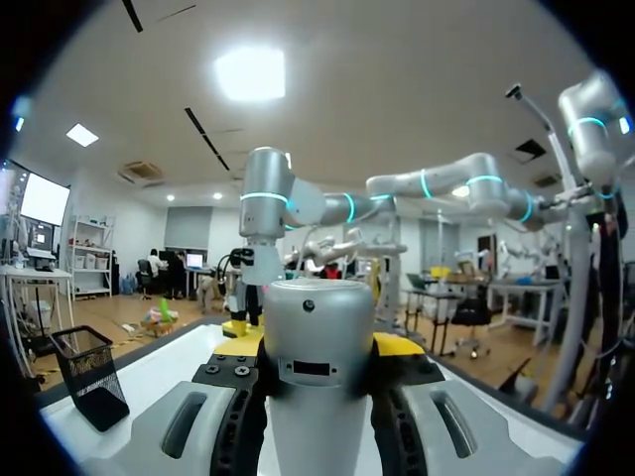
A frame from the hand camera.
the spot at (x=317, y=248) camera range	171 cm
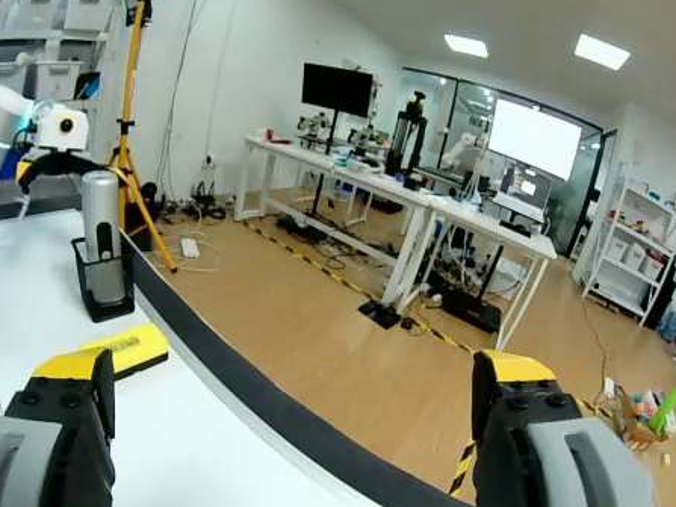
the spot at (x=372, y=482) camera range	27 cm
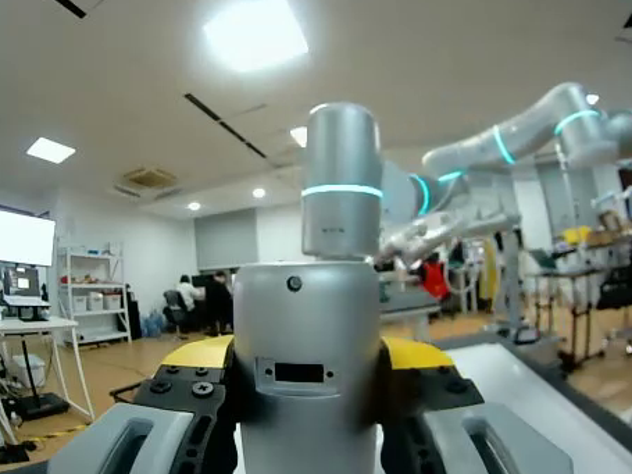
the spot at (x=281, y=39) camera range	171 cm
